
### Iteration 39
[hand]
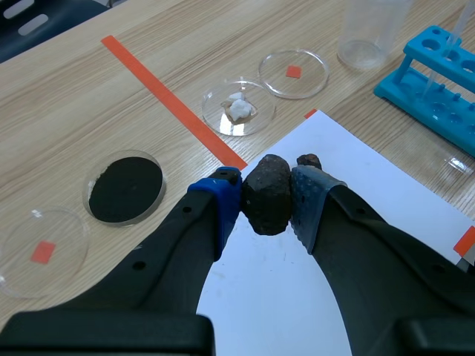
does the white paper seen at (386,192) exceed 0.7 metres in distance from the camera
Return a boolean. false

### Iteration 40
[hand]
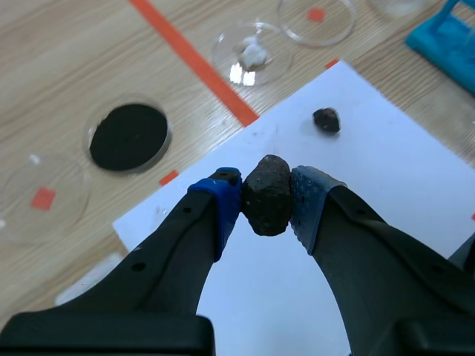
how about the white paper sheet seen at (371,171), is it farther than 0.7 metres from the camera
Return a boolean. false
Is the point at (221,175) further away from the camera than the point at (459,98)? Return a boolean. false
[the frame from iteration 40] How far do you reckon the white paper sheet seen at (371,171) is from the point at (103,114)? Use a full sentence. Measured point to point, the white paper sheet seen at (371,171) and the point at (103,114) are 0.282 metres apart.
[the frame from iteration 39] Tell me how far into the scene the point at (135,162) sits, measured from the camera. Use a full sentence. The camera's distance to the point at (135,162) comes out to 0.333 metres.
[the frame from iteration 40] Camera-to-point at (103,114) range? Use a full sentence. The camera is separated from the point at (103,114) by 0.311 metres.
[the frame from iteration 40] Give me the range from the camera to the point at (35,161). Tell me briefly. The camera depth at the point at (35,161) is 0.297 metres.
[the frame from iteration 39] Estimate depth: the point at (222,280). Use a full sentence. Measured from the camera, the point at (222,280) is 0.271 metres away.
